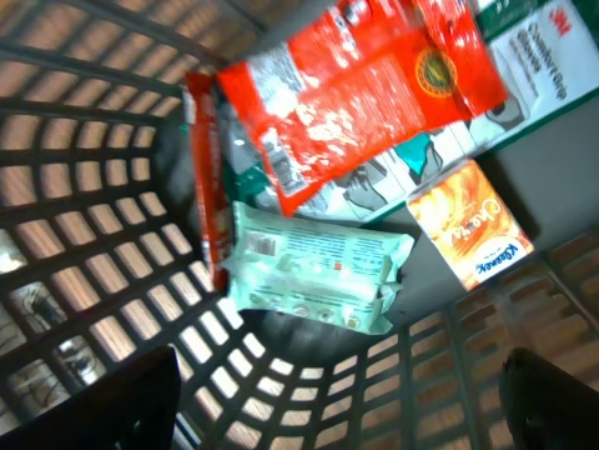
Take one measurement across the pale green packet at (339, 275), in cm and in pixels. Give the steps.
Real size ≈ 12.5 cm
Edges: (232, 254), (399, 287)
Apparent size = √((399 − 232)² + (287 − 254)²) = 170 px
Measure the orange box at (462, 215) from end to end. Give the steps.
Real size ≈ 7.1 cm
Edges: (440, 183), (501, 270)
Apparent size = √((501 − 440)² + (270 − 183)²) = 106 px
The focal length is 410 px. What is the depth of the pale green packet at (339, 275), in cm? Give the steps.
Distance = focal length × real size ÷ apparent size = 410 × 12.5 ÷ 170 = 30.1 cm
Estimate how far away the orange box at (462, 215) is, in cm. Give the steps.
Distance = focal length × real size ÷ apparent size = 410 × 7.1 ÷ 106 = 27.5 cm
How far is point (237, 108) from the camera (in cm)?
27.5
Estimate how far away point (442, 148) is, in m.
0.27
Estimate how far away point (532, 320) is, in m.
0.22
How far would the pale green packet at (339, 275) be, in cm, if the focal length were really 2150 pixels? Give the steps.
Distance = focal length × real size ÷ apparent size = 2150 × 12.5 ÷ 170 = 158.1 cm
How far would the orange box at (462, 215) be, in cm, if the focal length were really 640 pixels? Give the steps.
Distance = focal length × real size ÷ apparent size = 640 × 7.1 ÷ 106 = 42.9 cm
